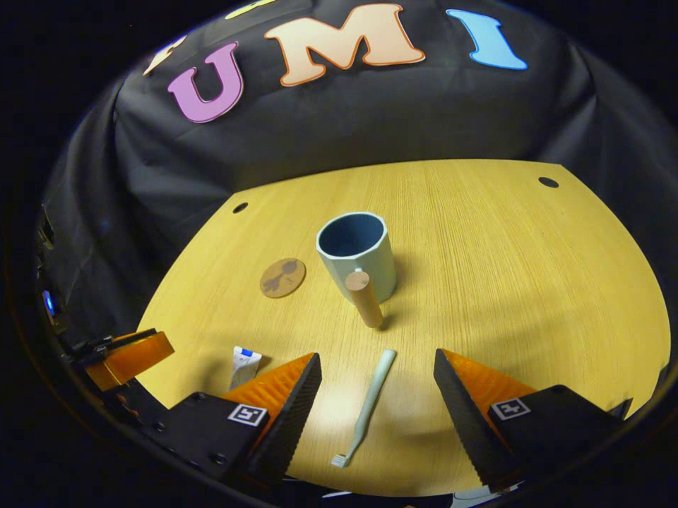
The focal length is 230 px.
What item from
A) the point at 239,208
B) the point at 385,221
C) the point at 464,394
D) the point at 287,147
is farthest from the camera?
the point at 239,208

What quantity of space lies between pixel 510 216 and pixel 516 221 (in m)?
0.02

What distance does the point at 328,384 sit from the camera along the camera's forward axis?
209 millimetres

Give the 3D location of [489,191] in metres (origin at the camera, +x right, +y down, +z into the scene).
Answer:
(0.288, -0.144, 0.357)

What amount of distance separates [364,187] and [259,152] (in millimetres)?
355

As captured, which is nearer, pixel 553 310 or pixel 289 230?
pixel 553 310

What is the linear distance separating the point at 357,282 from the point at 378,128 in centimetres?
49.3

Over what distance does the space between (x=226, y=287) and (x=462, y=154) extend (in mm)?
649

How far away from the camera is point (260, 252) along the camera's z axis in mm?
424

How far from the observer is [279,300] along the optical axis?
32.3 cm

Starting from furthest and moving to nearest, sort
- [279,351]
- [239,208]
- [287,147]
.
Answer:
1. [239,208]
2. [287,147]
3. [279,351]

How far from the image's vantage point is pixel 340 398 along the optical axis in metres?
0.19

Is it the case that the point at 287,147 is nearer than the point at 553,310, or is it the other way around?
the point at 553,310

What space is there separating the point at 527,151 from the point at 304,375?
73.2 centimetres

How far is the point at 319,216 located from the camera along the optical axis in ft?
1.48

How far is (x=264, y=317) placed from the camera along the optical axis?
0.31 metres

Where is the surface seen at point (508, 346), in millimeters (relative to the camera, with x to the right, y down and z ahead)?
(170, 109, 166)

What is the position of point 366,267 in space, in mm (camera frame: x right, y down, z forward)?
(26, 15, 216)

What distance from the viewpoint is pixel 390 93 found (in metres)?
0.40

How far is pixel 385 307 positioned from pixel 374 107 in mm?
509

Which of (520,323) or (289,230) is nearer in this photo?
(520,323)

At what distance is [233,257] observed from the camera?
43.9cm

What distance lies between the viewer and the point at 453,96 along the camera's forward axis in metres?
0.36
